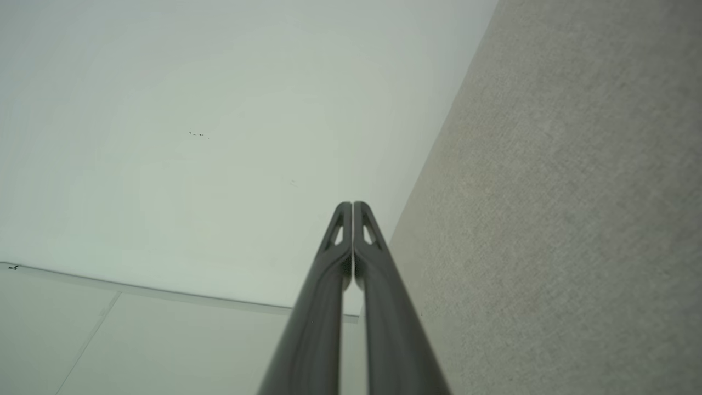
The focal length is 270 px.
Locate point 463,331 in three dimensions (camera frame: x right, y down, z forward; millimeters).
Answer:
(104, 125, 241)

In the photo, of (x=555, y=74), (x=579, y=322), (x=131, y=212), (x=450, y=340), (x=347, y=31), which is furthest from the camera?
(x=131, y=212)

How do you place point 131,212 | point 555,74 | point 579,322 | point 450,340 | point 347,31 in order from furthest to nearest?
point 131,212 → point 347,31 → point 450,340 → point 555,74 → point 579,322

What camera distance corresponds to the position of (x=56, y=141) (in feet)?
1.90

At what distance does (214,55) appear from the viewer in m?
0.50

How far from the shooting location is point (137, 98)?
1.789ft

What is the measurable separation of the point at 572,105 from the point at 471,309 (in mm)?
177

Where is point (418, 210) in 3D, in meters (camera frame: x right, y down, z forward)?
(0.106, 0.026, 0.415)

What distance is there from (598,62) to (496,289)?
0.17m

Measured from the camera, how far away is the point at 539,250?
0.584 feet

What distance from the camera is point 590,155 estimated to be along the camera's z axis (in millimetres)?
155

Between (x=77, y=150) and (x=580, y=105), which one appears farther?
(x=77, y=150)

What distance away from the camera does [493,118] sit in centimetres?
25.9

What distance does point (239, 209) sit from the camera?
67.6 cm

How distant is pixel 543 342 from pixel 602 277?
0.06m

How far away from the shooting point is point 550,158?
0.597 ft

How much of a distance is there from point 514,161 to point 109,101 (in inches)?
29.24

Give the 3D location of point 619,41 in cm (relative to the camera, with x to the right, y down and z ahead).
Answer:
(15.8, -8.9, 14.7)

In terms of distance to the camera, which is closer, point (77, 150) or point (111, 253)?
point (77, 150)

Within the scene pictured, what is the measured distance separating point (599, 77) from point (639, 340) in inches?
5.78

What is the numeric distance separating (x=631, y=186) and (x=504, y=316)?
0.392ft

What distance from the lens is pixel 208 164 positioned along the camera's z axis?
0.62 metres

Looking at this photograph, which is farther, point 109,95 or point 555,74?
point 109,95
